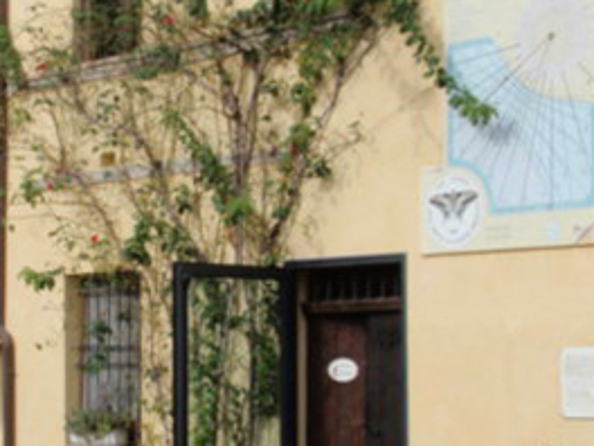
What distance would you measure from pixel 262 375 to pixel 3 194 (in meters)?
3.47

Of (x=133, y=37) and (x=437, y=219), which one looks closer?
(x=437, y=219)

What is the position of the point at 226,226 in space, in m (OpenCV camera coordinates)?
(-0.51, 0.02, 12.14)

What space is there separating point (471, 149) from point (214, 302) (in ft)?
7.64

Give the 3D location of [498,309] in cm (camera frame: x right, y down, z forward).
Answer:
(124, 53, 1045)

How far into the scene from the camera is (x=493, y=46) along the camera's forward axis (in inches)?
418

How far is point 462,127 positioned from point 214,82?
2.32m

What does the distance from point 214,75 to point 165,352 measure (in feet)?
6.93

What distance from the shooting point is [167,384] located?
1254cm

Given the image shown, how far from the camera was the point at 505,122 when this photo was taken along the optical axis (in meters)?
10.5

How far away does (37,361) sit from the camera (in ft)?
44.9

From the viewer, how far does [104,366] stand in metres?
13.1

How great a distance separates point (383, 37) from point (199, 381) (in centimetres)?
275

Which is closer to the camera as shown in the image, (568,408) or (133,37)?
(568,408)

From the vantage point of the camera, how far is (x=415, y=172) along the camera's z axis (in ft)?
36.1

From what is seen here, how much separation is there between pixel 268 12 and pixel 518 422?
11.3 feet

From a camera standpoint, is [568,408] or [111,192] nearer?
[568,408]

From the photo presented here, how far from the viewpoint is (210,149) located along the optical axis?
40.1 ft

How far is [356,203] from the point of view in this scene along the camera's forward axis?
11.4 m

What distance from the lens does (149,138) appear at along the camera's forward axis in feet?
42.1

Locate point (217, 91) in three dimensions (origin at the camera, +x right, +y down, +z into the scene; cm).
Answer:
(-59, -97, 1232)
